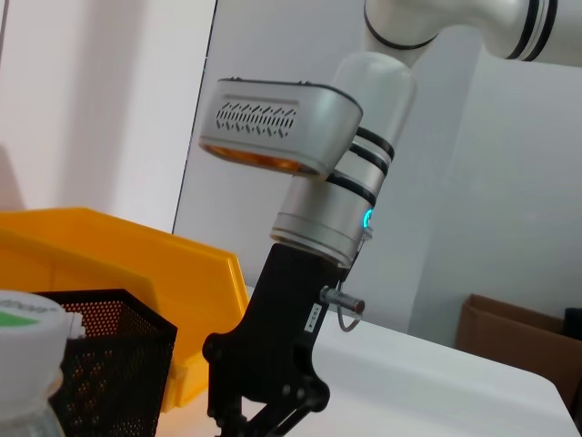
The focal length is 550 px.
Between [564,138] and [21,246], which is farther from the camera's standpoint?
[564,138]

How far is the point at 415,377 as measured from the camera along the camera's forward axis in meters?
0.652

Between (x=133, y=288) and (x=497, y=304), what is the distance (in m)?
2.603

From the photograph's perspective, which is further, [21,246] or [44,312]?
[21,246]

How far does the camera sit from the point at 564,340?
7.675 ft

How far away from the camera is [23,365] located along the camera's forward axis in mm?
134

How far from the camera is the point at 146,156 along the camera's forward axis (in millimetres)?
779

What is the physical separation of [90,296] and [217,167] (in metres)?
0.531

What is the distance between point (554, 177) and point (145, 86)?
236.3 cm

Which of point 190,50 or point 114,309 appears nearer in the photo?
point 114,309

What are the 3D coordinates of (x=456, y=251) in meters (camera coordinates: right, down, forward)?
(0.845, 0.149, 2.734)

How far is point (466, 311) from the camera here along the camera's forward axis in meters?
2.509

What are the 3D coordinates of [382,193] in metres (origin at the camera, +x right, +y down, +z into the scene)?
(0.147, -0.042, 0.838)

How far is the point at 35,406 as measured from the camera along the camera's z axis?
0.143 metres

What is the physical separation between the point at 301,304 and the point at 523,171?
100.48 inches

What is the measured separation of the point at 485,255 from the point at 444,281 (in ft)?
0.764

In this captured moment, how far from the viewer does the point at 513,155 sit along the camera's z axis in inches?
103.04

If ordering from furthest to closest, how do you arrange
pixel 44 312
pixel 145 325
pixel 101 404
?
pixel 145 325 → pixel 101 404 → pixel 44 312

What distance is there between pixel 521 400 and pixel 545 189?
2.206 m

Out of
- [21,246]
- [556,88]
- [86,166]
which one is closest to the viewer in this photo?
[21,246]

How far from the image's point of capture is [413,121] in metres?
0.817

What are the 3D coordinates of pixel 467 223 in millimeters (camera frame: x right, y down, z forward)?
(889, 10, 2706)

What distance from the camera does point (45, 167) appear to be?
59.2cm
